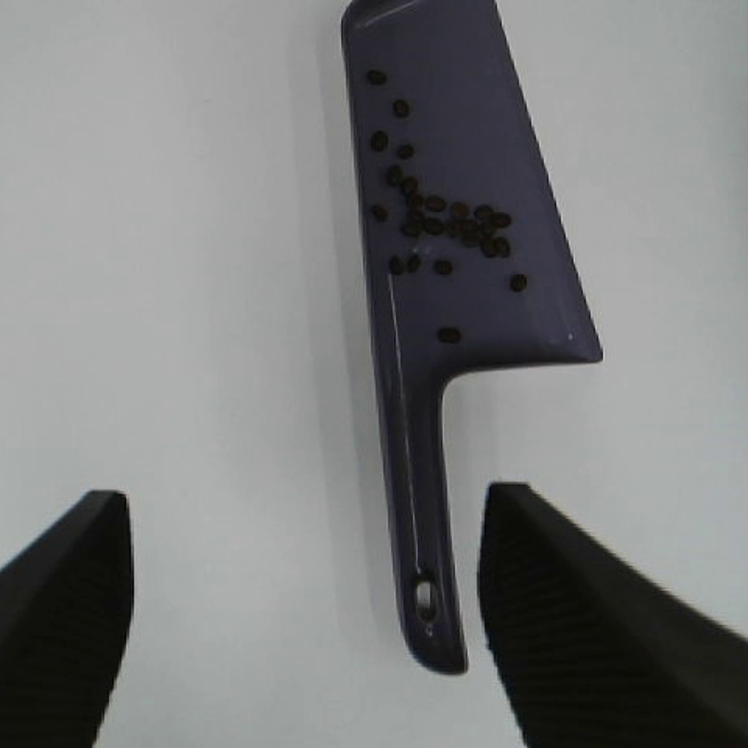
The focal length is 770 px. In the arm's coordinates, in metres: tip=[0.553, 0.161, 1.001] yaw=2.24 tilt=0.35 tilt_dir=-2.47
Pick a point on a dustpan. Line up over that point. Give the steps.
Dustpan: pixel (468, 234)
Where the gripper would land: (290, 394)
Error right in the image ≈ 0.087 m
Error up in the image ≈ 0.081 m
Image right, in the arm's axes = (cos(yaw), sin(yaw)) = (cos(2.24), sin(2.24)) = (-0.620, 0.784)
Image up, in the arm's axes = (-sin(yaw), cos(yaw)) = (-0.784, -0.620)
Move = error right × image right + error up × image up = 0.087 × (-0.620, 0.784) + 0.081 × (-0.784, -0.620) = (-0.117, 0.018) m
New position = tip + move = (0.553, 0.161) + (-0.117, 0.018) = (0.436, 0.179) m
Distance to move = √((-0.117)² + 0.018²) = 0.118 m
Lined up before the move (within 0.02 m)? 0.118 ≥ 0.02, so no
